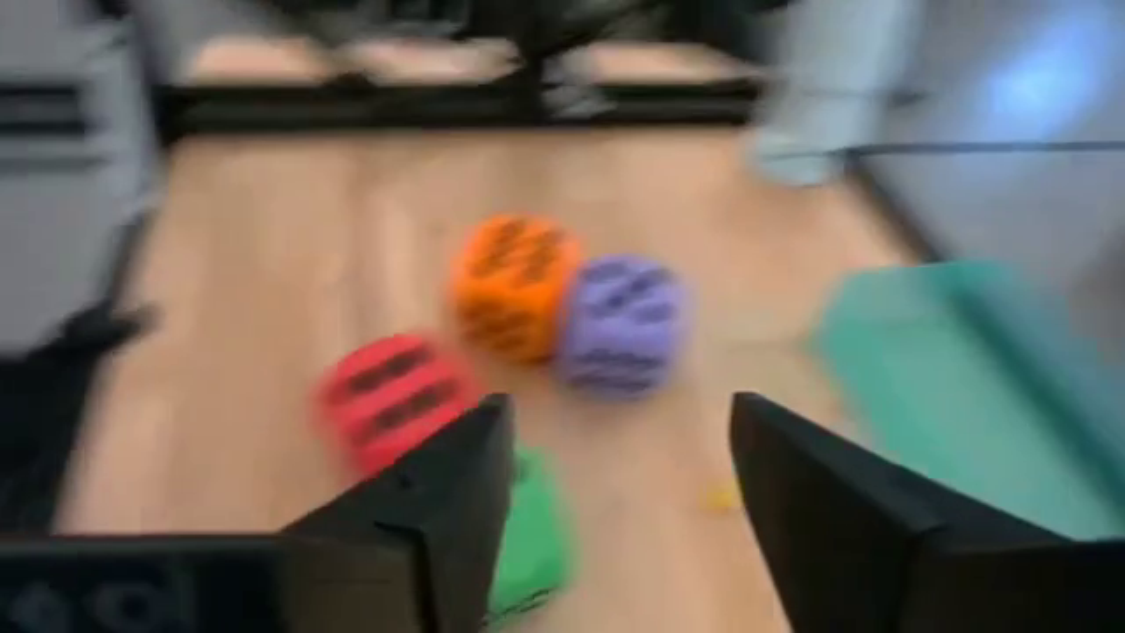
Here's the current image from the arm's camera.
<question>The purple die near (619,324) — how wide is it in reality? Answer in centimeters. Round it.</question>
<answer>8 centimeters</answer>
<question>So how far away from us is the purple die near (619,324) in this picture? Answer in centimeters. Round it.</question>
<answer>38 centimeters</answer>
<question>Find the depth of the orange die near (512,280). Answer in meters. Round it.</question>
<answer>0.40 meters</answer>
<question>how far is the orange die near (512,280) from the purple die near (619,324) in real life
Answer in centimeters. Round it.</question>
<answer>8 centimeters</answer>
